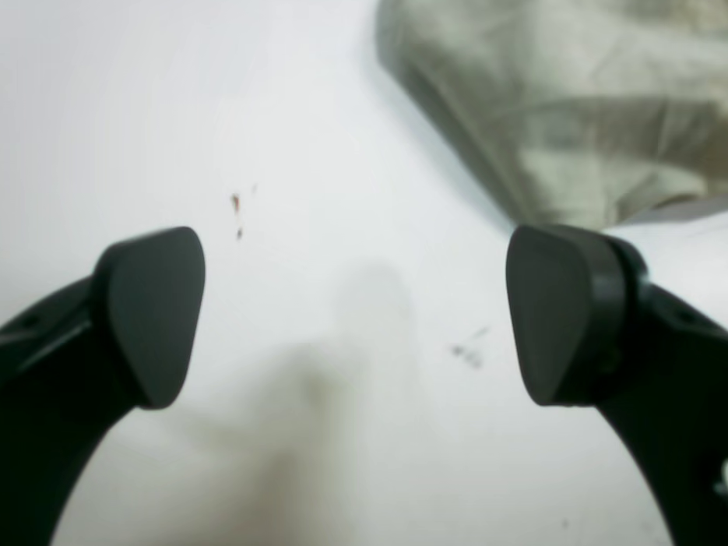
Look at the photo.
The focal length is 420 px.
From where this photo was taken, how far away is point [548, 303]? Answer in mm. Format: JSON Answer: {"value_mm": 81}
So how far away from us is point [177, 86] in this picture? Answer in mm. Format: JSON Answer: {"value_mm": 247}
How far does point [544, 103] sit from point [403, 119]? Answer in mm. Format: JSON Answer: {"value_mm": 70}
What's nearer the camera in this picture, point [544, 103] or point [400, 100]? Format: JSON Answer: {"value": "point [544, 103]"}
Compute the norm of the vector from point [297, 317] to point [585, 340]. Answer in mm. Format: JSON Answer: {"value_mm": 153}
